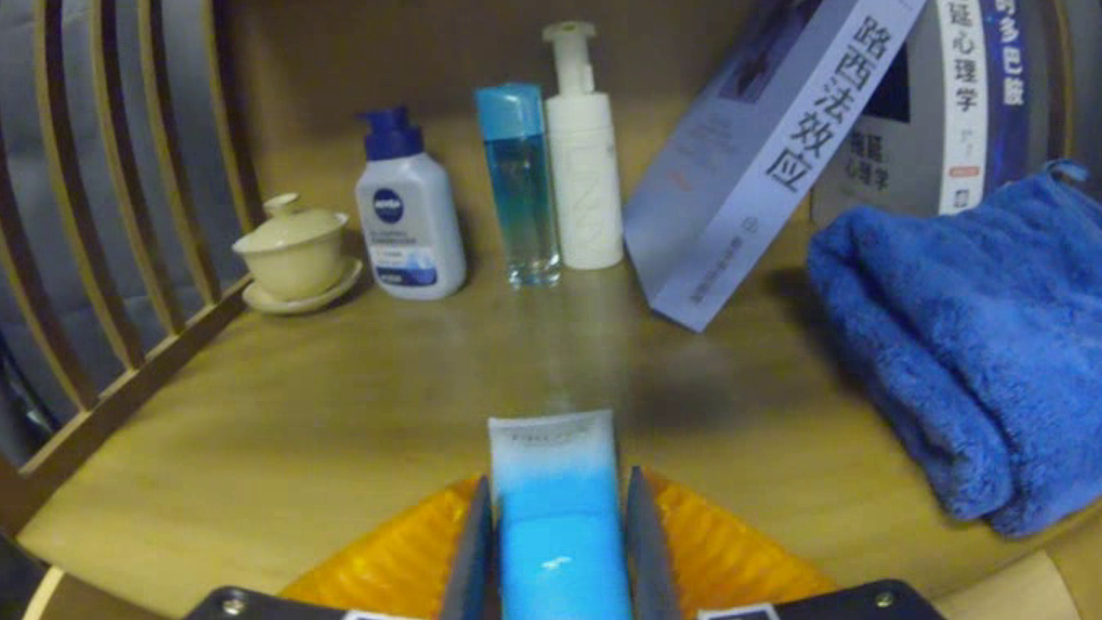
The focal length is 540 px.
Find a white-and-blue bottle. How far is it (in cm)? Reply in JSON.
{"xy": [399, 193], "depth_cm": 29.7}
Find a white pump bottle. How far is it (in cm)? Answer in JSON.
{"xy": [582, 123], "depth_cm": 29.8}
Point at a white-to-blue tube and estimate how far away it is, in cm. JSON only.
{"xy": [568, 614], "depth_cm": 9.2}
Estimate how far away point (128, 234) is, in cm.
24.6
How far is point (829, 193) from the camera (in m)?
0.338
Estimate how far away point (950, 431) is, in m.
0.116
